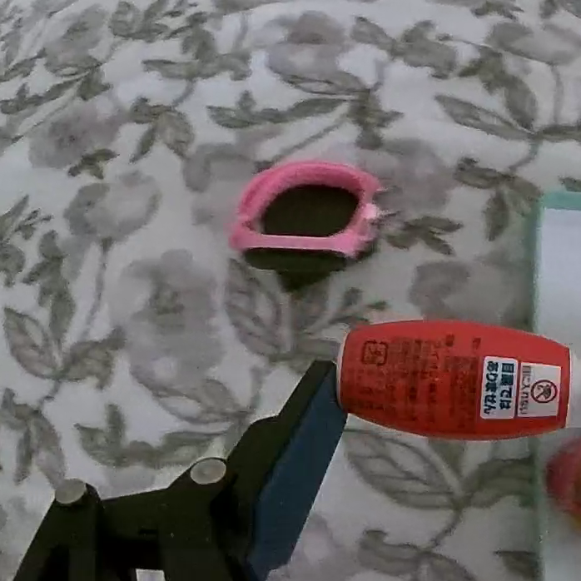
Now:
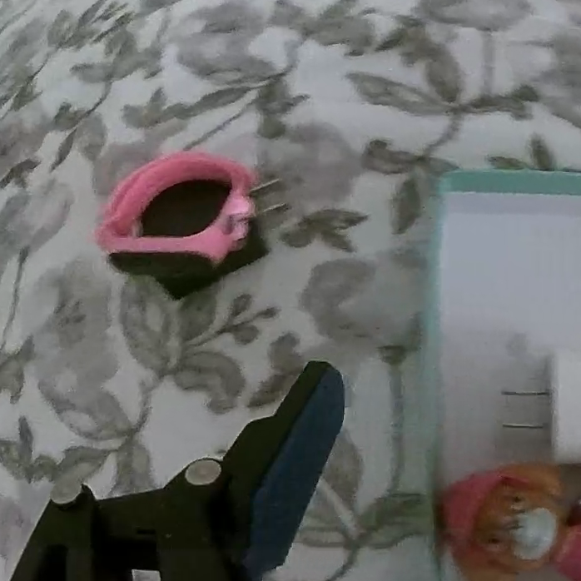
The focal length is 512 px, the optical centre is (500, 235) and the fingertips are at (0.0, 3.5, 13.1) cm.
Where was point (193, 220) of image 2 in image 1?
[316, 221]
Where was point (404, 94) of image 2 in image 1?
[486, 118]
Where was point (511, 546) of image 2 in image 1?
out of view
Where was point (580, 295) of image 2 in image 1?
out of view
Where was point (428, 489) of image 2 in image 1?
[528, 454]
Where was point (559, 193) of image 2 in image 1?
out of view
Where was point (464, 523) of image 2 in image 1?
[568, 482]
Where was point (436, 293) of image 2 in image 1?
[536, 293]
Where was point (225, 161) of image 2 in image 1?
[353, 170]
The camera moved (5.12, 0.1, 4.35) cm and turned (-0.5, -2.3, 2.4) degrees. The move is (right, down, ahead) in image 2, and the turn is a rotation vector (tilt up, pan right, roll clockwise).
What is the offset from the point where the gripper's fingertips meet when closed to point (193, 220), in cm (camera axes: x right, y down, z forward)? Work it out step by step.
Same point in image 1: (316, 221)
Lens distortion: too large to triangulate
Depth by eye ~ 18.3 cm
Right of the camera ~ -12.6 cm
Down from the camera ~ -0.6 cm
From the fingertips = (right, down, depth) - fingertips = (-12.6, -0.6, 18.3) - (0.0, 3.5, 13.1) = (-12.6, -4.1, 5.2) cm
Between the fingers? no
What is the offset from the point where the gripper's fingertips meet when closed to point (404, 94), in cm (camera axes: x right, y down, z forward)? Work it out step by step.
Same point in image 1: (486, 118)
Lens distortion: small
Corrected for the turn = (486, 118) rotated by (0.5, 2.3, -2.4) degrees = (502, 114)
Disparity in x = 502 - 404 = 98 px
Pixels from centre = 502 - 500 = 2 px
Depth = (focal length * move right - pixels from centre * move ahead) / disparity = (512 * 5.12 - 2 * 4.35) / 98 = (2621.44 - 8.7) / 98 = 2612.74 / 98 = 26.7 cm
Right of the camera ~ -5.2 cm
Down from the camera ~ -7.6 cm
From the fingertips = (right, down, depth) - fingertips = (-5.2, -7.6, 26.7) - (0.0, 3.5, 13.1) = (-5.2, -11.1, 13.6) cm
Between the fingers? no
